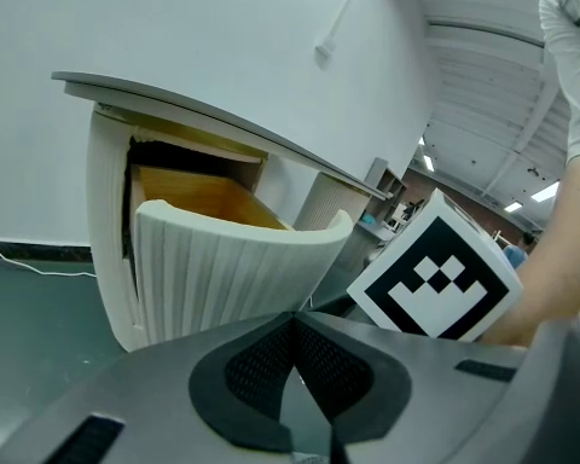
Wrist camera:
does the camera sit more than 8.7 cm from point <208, 128>
True or false? Answer: True
Compute the norm of the vector from point <225, 183> to point <216, 67>. Answer: About 56.3 cm
So how far away from us is point <307, 183> in this picture? Answer: About 113.1 cm
What's the z-distance of point <225, 183> from the camera? Answer: About 37.2 cm
what depth is point <378, 341> at Answer: About 6.6 cm
Point <216, 67> — depth? Answer: About 51.9 cm
Does point <337, 355> lie farther from the camera than point <440, 120>? True or false? Answer: False
